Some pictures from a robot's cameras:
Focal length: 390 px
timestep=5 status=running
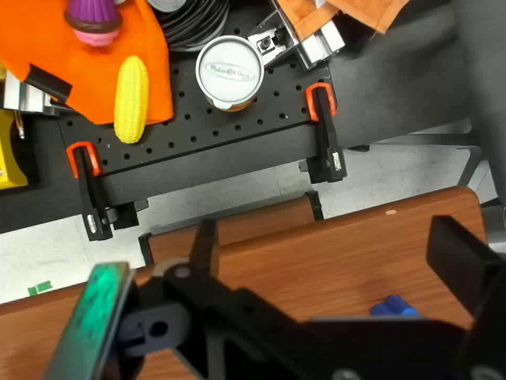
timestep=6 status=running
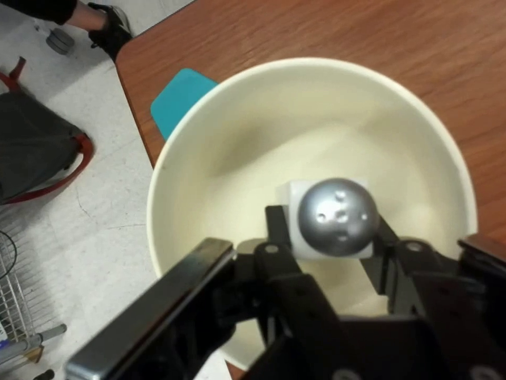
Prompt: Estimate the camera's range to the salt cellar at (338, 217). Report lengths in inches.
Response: 5 in, roughly.

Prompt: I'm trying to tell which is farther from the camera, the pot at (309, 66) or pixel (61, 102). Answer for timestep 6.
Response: That would be pixel (61, 102).

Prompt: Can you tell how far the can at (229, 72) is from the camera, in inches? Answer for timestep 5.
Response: 15 in.

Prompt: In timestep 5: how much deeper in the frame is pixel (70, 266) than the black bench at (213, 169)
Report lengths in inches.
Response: Approximately 25 in.

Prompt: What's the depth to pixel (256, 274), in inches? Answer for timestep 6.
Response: Approximately 4 in.

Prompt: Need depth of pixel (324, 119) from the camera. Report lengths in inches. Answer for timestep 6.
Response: Looks like 7 in.

